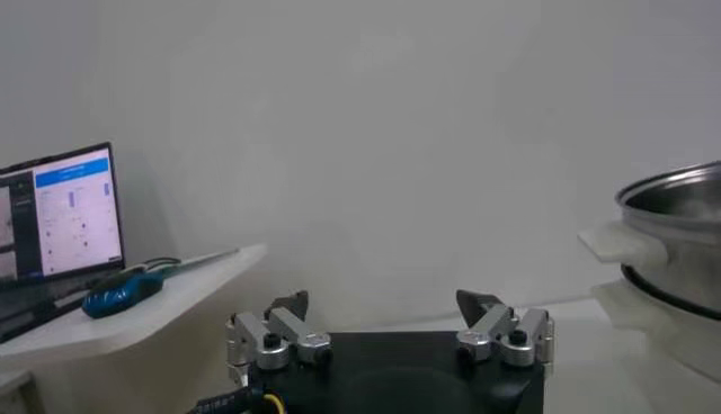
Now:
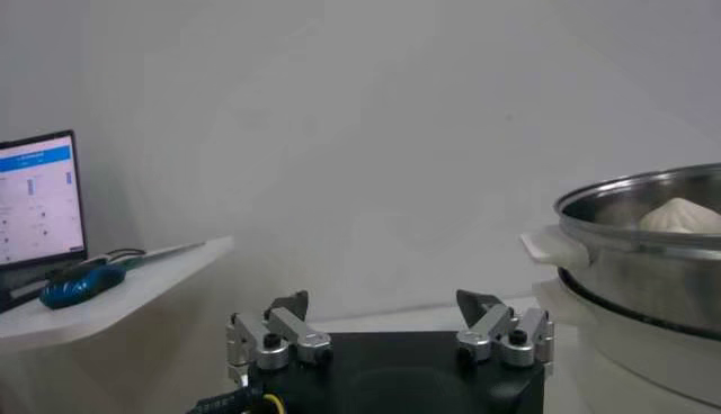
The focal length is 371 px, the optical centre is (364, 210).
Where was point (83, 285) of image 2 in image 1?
[123, 294]
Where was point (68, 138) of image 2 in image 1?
[106, 151]
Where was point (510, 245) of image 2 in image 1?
[556, 246]
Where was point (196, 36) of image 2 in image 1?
[226, 44]
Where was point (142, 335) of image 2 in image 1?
[178, 345]
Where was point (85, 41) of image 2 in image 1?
[120, 56]
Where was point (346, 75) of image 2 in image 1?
[377, 75]
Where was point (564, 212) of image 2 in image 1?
[629, 203]
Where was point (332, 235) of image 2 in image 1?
[366, 240]
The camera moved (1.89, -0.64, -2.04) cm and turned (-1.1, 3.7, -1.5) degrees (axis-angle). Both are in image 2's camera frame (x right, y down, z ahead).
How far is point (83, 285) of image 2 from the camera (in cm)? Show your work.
Same point in image 1: (123, 294)
Lens distortion: small
Without the rotation = (123, 294) rotated by (1.1, -3.7, 1.5) degrees = (86, 283)
Parallax in x = 86 - 83 = 3 px, too small to triangulate
Estimated depth ~ 41.4 cm
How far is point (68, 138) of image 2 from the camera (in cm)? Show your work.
Same point in image 1: (106, 151)
Lens distortion: small
Without the rotation = (106, 151) rotated by (1.1, -3.7, 1.5) degrees = (70, 133)
Parallax in y = 133 - 138 = -5 px, too small to triangulate
Estimated depth ~ 69.1 cm
